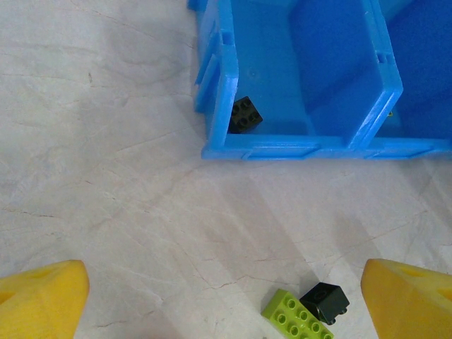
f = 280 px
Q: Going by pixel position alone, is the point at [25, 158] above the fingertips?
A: yes
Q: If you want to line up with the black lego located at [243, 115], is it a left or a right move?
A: right
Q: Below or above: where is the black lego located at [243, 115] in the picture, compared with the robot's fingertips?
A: above
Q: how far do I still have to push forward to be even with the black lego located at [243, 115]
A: approx. 21.9 centimetres
